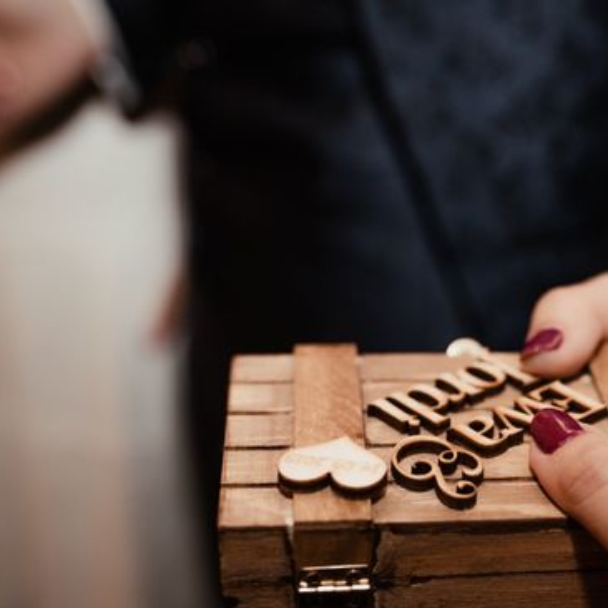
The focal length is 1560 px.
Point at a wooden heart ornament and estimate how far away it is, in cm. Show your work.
Pixel: (333, 465)
Edge pixels: (279, 464), (386, 469)
Apparent size = √((386 - 279)² + (469 - 464)²) = 107 px
True size ≈ 2.7 cm
Depth = focal length · true size / apparent size = 1560 · 2.7 / 107 = 39.4 cm
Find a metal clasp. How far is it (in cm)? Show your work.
Pixel: (334, 582)
Edge pixels: (298, 585), (369, 578)
Apparent size = √((369 - 298)² + (585 - 578)²) = 71 px
True size ≈ 1.8 cm
Depth = focal length · true size / apparent size = 1560 · 1.8 / 71 = 39.5 cm
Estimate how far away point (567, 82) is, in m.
0.60
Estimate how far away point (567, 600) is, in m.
0.41
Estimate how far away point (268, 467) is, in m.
0.40
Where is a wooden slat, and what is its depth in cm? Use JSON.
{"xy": [451, 603], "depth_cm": 40.3}
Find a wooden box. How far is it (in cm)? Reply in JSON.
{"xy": [424, 557], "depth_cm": 39.2}
